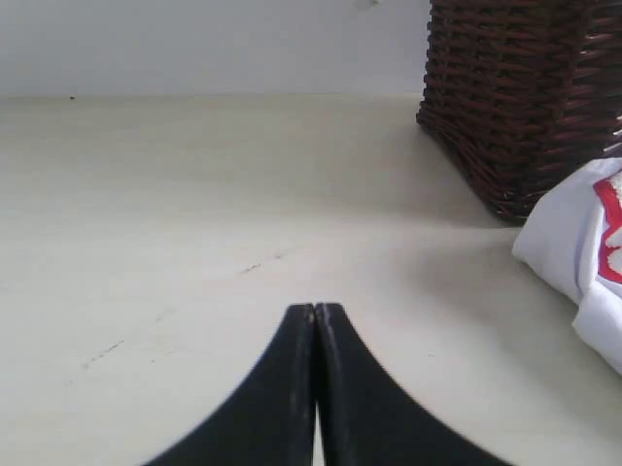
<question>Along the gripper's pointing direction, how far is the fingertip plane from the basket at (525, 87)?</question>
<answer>Approx. 300 millimeters.</answer>
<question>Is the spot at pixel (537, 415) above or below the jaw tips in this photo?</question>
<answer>The spot at pixel (537, 415) appears below the jaw tips in the photo.</answer>
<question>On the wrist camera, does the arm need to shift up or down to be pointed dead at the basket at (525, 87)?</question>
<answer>Needs to go up.</answer>
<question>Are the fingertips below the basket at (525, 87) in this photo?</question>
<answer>Yes.</answer>
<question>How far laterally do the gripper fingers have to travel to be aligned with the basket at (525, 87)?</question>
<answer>For the basket at (525, 87): 173 millimeters to the right.</answer>
